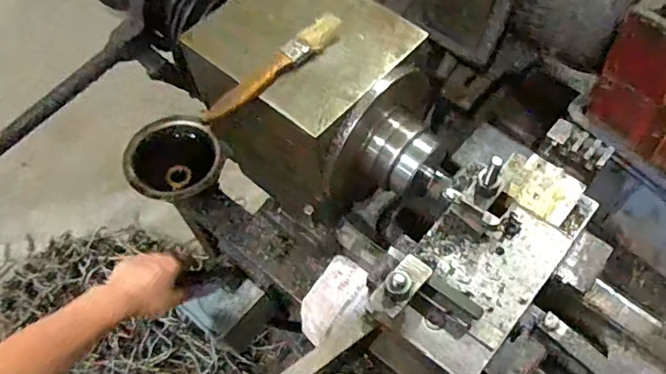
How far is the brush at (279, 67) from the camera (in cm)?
44.4
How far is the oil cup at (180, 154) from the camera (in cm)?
70.8
